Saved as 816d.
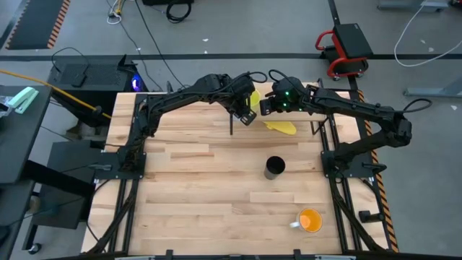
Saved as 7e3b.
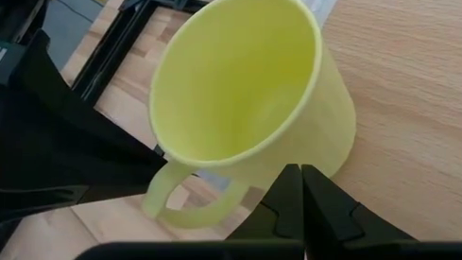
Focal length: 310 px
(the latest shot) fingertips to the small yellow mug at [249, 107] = 10 cm
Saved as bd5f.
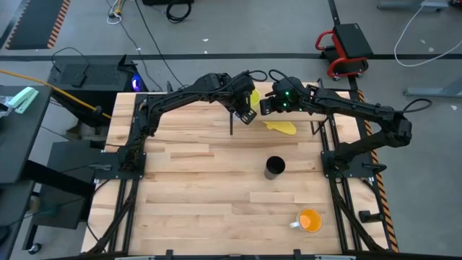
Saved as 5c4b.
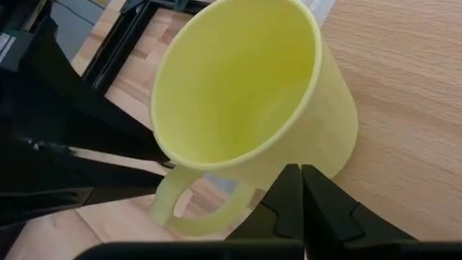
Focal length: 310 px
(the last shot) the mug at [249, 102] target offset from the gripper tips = 3 cm to the left, then 0 cm up, then 9 cm forward
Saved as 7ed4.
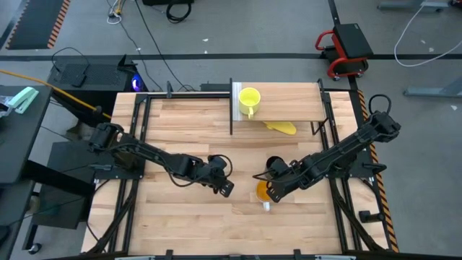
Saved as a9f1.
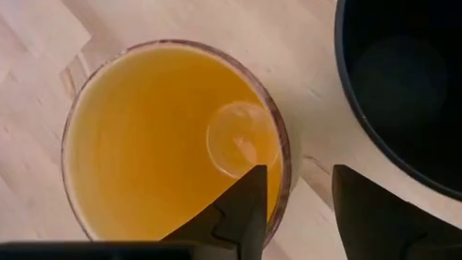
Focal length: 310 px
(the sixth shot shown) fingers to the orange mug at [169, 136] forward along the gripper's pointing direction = 6 cm
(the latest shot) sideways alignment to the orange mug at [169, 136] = 7 cm to the left
